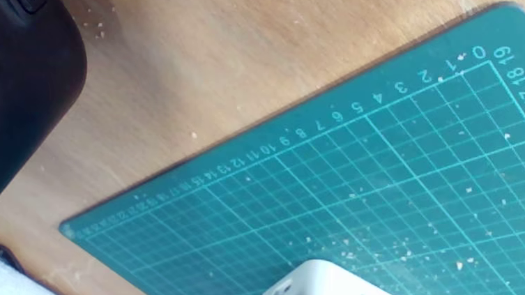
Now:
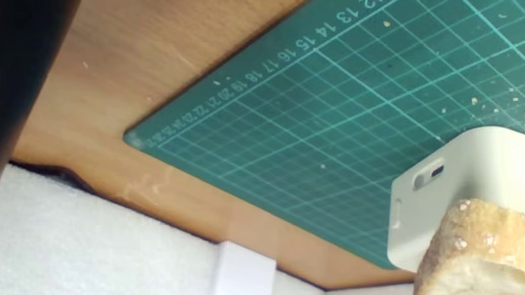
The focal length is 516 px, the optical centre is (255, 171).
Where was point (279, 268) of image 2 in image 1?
out of view
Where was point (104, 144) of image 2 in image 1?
[43, 231]
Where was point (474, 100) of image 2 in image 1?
[308, 238]
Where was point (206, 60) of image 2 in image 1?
[131, 180]
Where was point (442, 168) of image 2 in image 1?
[289, 286]
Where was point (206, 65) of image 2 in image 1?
[130, 183]
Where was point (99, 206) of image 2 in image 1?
[25, 284]
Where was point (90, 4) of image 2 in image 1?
[56, 130]
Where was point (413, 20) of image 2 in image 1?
[264, 179]
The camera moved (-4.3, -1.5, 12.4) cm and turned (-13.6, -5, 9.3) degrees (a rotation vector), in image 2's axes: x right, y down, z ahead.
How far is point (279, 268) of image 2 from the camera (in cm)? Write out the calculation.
Match in image 1: out of view, so can't triangulate
Depth ≈ 65.9 cm
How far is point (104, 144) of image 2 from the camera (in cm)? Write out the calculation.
Match in image 1: (43, 231)
Lens distortion: small
Corrected for the turn = (43, 231) rotated by (13.6, 5, -9.3) degrees = (97, 137)
Disparity in x = 97 - 104 = -7 px, too small to triangulate
Depth ≈ 44.0 cm
